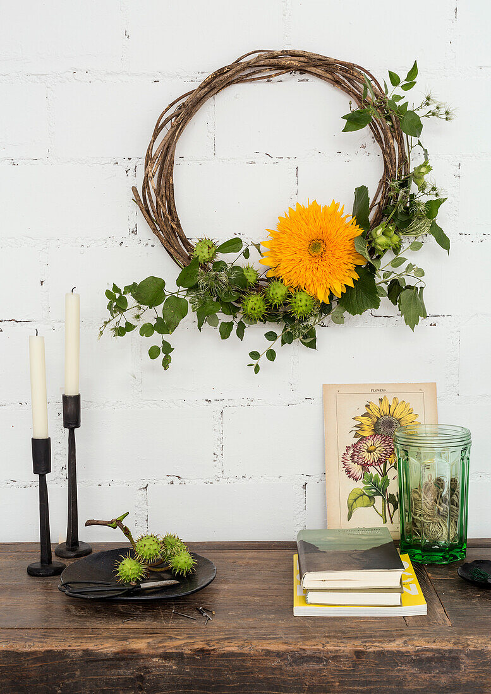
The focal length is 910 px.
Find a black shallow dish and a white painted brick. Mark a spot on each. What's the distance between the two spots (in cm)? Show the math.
Black shallow dish: pixel (106, 573), depth: about 128.0 cm
White painted brick: pixel (121, 118), depth: about 142.1 cm
Difference across the image: about 68.0 cm
Depth difference = 142.1 - 128.0 = 14.1 cm
Distance = sqrt(difference across the image^2 + depth difference^2) = sqrt(68.0^2 + 14.1^2) = 69.4 cm
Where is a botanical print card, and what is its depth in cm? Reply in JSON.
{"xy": [368, 448], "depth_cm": 143.9}
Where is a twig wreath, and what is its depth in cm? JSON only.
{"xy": [304, 236], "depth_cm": 135.9}
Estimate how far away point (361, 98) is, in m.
1.397
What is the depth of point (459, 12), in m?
1.400
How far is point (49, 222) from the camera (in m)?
1.439
